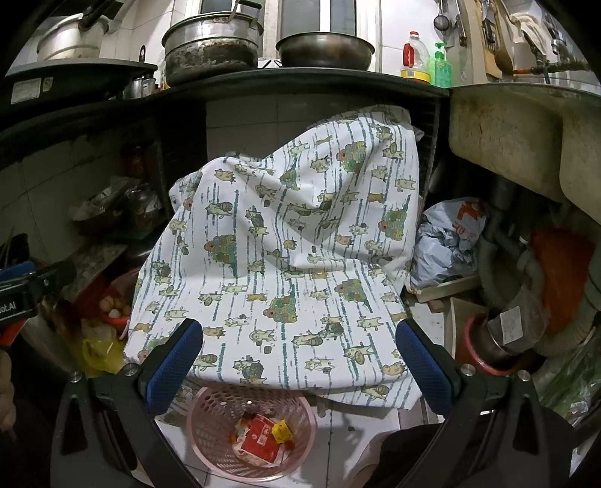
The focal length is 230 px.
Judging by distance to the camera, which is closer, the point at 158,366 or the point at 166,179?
the point at 158,366

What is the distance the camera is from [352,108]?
2.254ft

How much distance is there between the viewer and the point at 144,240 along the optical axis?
2.130 feet

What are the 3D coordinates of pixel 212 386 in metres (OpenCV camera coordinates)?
(-0.182, 0.276, 0.394)

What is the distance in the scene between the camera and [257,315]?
42.3 cm

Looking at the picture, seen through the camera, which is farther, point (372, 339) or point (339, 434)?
point (339, 434)

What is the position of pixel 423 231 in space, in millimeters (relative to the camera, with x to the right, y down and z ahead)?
(354, -60, 597)

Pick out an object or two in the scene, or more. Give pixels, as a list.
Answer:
- blackened steamer pot [212, 44]

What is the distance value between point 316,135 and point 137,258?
66.2 centimetres

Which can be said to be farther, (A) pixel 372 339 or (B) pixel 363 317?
(B) pixel 363 317

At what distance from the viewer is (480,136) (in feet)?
1.012

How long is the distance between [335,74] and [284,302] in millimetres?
492

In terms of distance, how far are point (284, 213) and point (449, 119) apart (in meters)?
0.501

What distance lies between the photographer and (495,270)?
46.5 centimetres

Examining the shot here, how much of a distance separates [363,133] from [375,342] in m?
0.418

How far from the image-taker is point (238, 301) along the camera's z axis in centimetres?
45.2

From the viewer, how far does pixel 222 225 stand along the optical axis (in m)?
0.433

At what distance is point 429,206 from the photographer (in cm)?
66.3
